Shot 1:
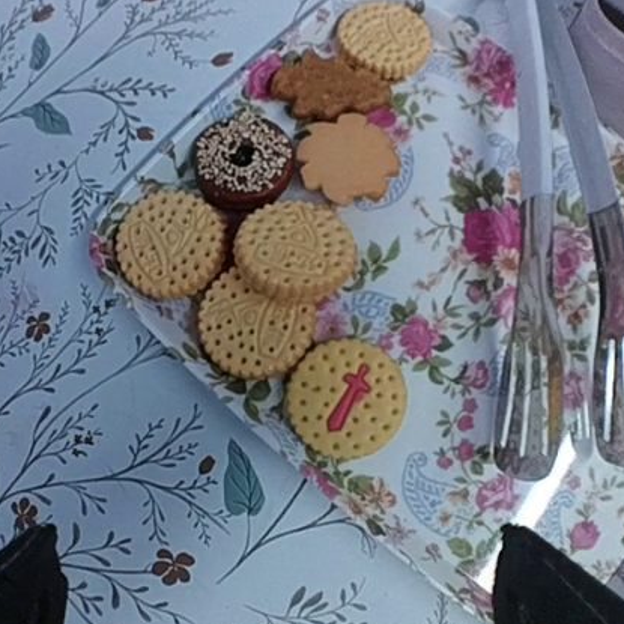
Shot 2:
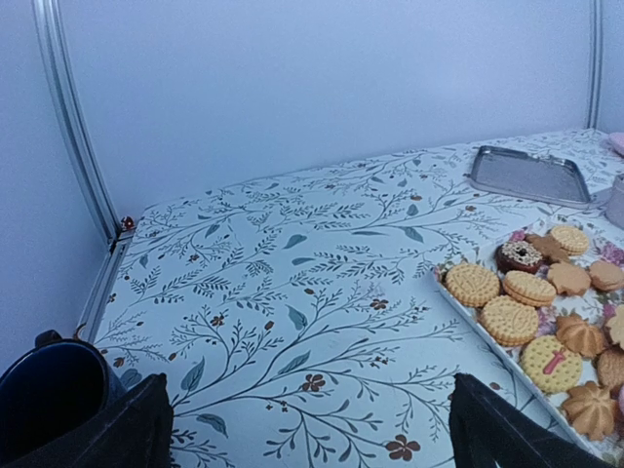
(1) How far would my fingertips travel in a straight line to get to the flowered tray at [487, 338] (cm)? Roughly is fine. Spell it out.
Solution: seventeen centimetres
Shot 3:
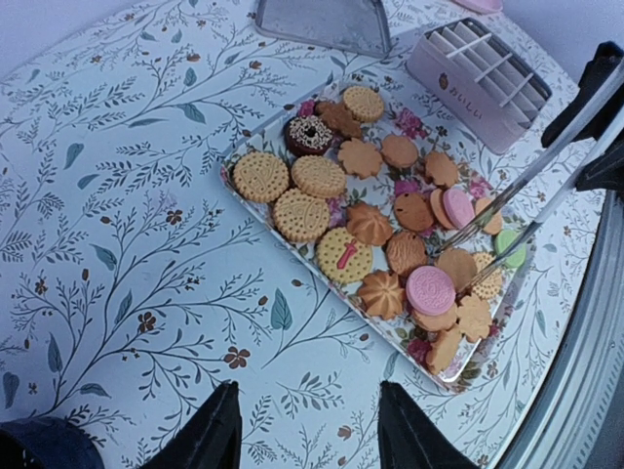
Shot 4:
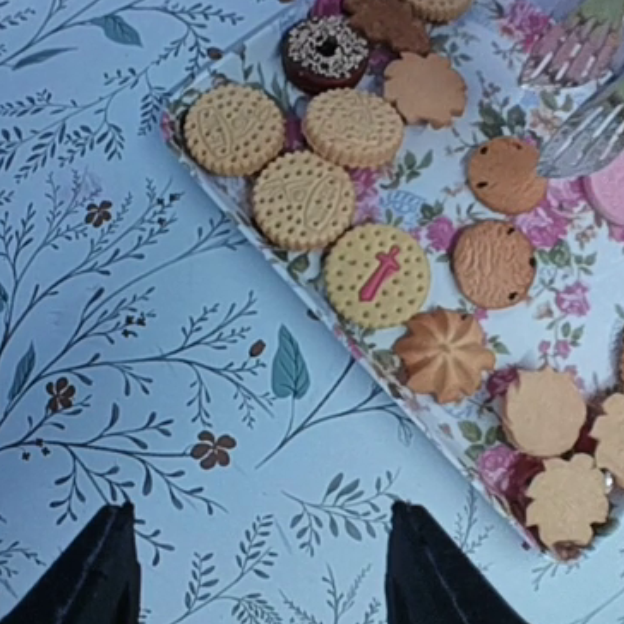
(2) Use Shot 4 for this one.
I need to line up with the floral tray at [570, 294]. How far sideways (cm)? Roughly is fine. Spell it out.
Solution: fifteen centimetres right
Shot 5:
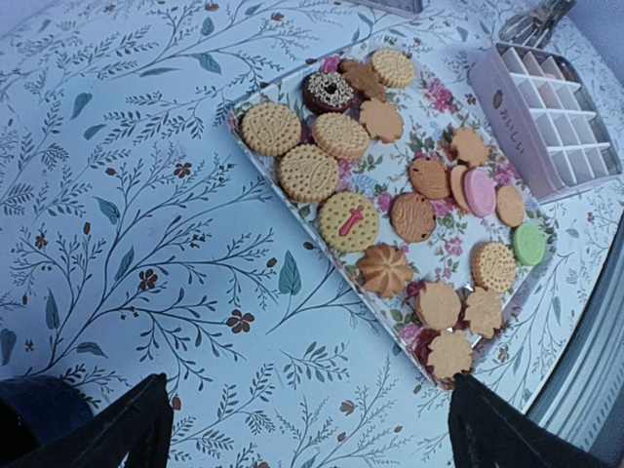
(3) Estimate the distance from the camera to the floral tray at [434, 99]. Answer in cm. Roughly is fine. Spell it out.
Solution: thirty-one centimetres
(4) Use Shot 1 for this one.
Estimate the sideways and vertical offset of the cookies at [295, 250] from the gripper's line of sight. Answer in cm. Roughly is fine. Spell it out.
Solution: one centimetre right and two centimetres up
